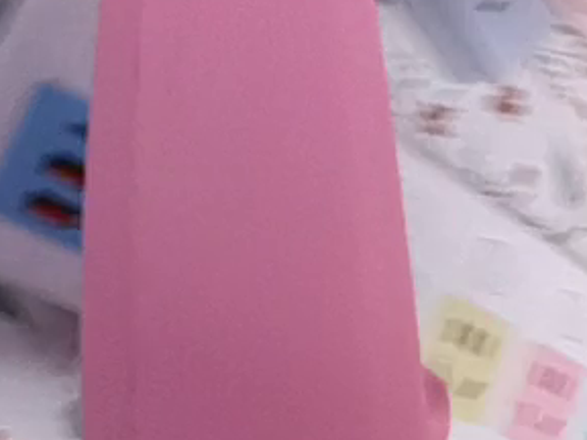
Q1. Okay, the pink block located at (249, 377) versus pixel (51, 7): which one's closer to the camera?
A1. The pink block located at (249, 377)

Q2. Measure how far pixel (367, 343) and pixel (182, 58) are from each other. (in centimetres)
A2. 3.3 cm

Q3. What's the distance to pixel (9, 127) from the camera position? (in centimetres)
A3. 15.1 cm

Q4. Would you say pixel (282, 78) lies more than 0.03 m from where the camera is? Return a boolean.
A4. True

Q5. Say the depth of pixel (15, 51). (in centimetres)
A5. 15.2 cm

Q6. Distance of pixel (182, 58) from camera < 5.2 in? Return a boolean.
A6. True

